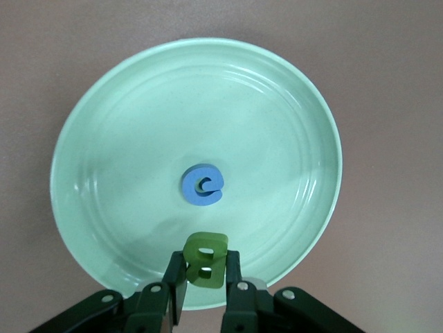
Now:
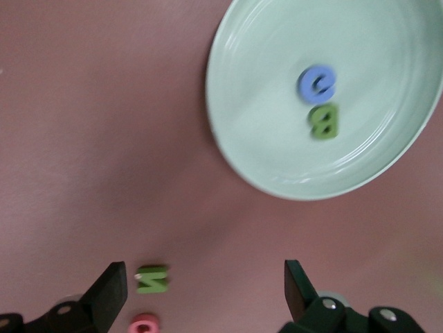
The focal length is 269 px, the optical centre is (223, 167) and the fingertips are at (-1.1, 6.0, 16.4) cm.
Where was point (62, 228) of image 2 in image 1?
out of view
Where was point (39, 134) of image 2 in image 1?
out of view
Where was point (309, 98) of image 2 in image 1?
[193, 198]
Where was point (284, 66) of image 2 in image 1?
[166, 161]
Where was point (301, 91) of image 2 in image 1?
[183, 190]
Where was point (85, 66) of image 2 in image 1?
out of view
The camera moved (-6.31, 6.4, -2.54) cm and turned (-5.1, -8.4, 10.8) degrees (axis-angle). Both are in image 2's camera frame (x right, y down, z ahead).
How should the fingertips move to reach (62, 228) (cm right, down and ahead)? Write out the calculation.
Same point in image 1: out of view, so can't triangulate
Estimated depth ≈ 25.5 cm
Right of the camera = (x - centre x) * depth / focal length = (62 - 223) * 25.5 / 269 = -15.3 cm
Down from the camera = (y - centre y) * depth / focal length = (228 - 167) * 25.5 / 269 = 5.8 cm
Offset = (right, down, depth) - fingertips = (-15.3, 5.8, 25.5) - (-1.1, 6.0, 16.4) = (-14.2, -0.2, 9.1) cm
Between the fingers? no
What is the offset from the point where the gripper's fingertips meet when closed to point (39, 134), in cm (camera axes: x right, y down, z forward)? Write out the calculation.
Same point in image 1: out of view, so can't triangulate
Estimated depth ≈ 21.7 cm
Right of the camera ≈ -15.0 cm
Down from the camera ≈ -2.7 cm
Offset = (right, down, depth) - fingertips = (-15.0, -2.7, 21.7) - (-1.1, 6.0, 16.4) = (-13.9, -8.7, 5.3) cm
Between the fingers? no
